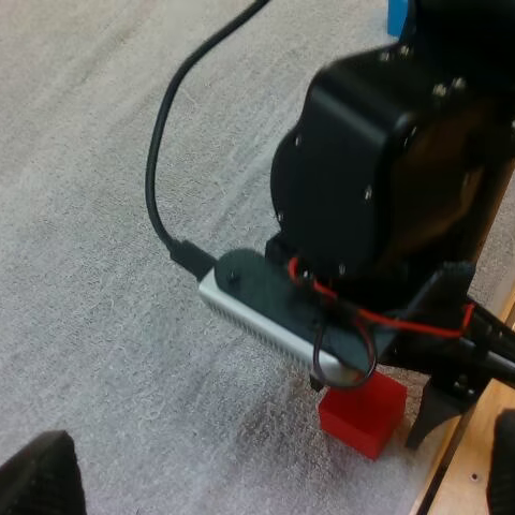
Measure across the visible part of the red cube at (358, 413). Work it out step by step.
Real size ≈ 4.9 cm
Endpoints: (343, 441), (382, 374)
Size in the image = sqrt((382 - 343)^2 + (441 - 374)^2) = 78 px
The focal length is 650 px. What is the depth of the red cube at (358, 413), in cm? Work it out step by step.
Depth = focal length * real size / size in the image = 650 * 4.9 / 78 = 40.8 cm
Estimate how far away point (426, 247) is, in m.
0.253
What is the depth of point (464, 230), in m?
0.265
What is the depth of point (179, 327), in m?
0.473
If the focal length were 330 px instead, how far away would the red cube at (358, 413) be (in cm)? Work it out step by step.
Depth = focal length * real size / size in the image = 330 * 4.9 / 78 = 20.7 cm
